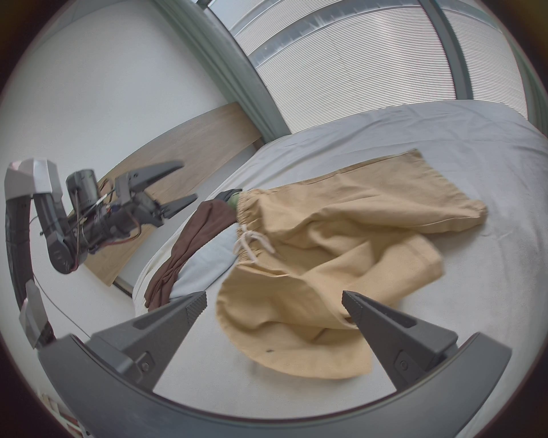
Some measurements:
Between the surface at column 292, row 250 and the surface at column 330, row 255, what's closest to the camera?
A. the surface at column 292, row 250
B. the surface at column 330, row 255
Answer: B. the surface at column 330, row 255
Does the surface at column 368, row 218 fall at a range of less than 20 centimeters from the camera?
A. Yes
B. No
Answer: A. Yes
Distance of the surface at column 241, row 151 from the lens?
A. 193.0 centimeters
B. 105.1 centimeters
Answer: B. 105.1 centimeters
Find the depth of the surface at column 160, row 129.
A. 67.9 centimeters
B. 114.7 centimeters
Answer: A. 67.9 centimeters
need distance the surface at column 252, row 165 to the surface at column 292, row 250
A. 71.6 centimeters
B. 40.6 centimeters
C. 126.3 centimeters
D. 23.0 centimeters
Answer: A. 71.6 centimeters
